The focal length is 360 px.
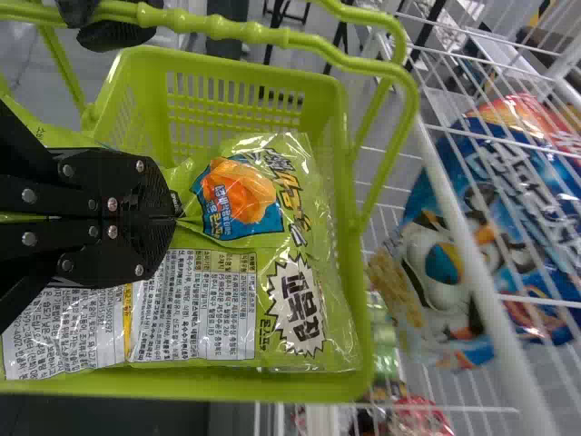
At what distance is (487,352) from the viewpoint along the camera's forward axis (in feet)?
1.327

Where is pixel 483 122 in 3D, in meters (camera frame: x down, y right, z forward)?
(-0.109, 0.219, 0.413)

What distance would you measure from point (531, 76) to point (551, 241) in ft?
0.796

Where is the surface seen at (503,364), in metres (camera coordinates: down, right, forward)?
(0.074, 0.104, 0.177)

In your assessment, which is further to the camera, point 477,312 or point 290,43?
point 477,312

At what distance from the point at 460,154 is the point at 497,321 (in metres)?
0.286

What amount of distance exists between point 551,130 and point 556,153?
0.039 metres

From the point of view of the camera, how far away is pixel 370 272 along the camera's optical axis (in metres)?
0.543

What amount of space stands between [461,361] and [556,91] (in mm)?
364

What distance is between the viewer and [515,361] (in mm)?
172

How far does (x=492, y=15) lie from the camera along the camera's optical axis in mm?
2321

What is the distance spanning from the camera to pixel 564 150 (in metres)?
0.369

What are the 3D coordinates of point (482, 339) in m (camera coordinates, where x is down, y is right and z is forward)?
(0.134, 0.204, 0.386)

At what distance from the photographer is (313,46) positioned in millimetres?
198

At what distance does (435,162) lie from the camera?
270 millimetres

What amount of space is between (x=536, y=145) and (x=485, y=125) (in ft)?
0.188

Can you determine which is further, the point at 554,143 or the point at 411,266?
the point at 411,266

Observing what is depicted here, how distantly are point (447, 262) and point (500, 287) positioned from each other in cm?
6.5

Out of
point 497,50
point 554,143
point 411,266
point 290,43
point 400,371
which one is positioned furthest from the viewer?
point 497,50

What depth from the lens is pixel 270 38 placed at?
0.630 ft

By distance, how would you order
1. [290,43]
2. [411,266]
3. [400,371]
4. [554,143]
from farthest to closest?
[400,371] > [411,266] > [554,143] > [290,43]

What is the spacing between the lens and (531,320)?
13.50 inches

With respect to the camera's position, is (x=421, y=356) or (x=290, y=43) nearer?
(x=290, y=43)
